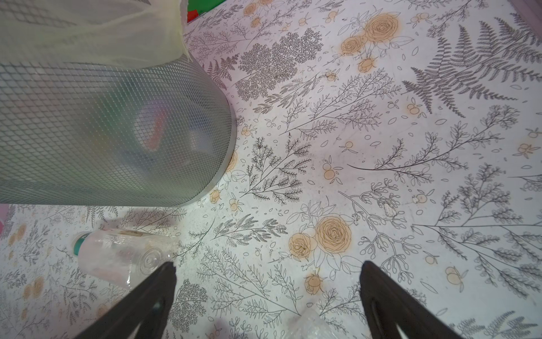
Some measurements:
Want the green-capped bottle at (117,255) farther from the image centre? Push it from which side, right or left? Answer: right
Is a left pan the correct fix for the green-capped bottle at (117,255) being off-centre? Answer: yes
